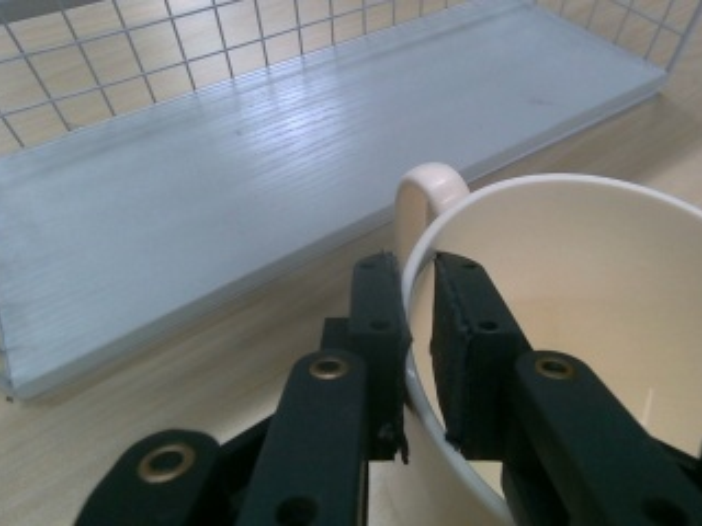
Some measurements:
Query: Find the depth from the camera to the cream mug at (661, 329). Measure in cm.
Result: 15.5 cm
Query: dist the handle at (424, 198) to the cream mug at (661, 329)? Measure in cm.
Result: 9.3 cm
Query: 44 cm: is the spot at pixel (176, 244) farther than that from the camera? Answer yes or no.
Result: No
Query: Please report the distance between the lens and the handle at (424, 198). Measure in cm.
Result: 14.4 cm
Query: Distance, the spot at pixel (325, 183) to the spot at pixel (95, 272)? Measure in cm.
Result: 11.5 cm
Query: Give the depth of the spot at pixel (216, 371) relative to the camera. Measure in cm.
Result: 19.8 cm
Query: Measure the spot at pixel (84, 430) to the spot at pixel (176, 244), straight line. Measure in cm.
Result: 8.5 cm
